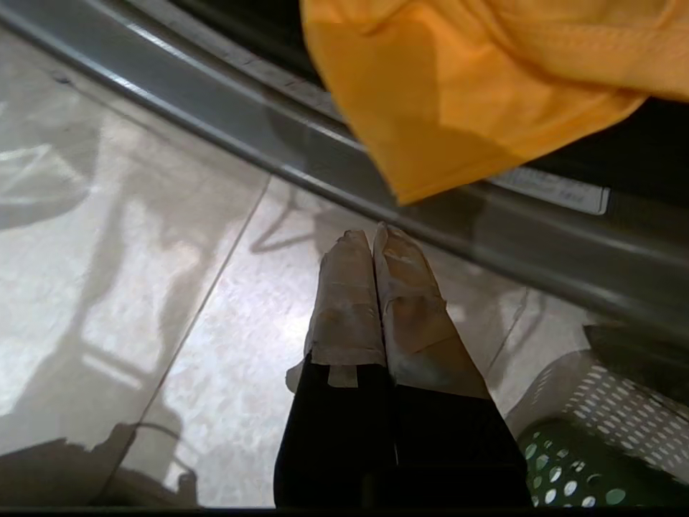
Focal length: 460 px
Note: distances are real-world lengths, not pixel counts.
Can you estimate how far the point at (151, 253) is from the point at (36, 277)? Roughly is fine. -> around 13 cm
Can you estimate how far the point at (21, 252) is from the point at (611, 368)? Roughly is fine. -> around 72 cm
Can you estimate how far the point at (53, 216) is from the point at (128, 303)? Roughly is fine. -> around 13 cm
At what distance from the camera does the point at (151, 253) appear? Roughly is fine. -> around 52 cm
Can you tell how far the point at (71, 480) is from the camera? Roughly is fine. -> around 53 cm
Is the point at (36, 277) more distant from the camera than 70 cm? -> no
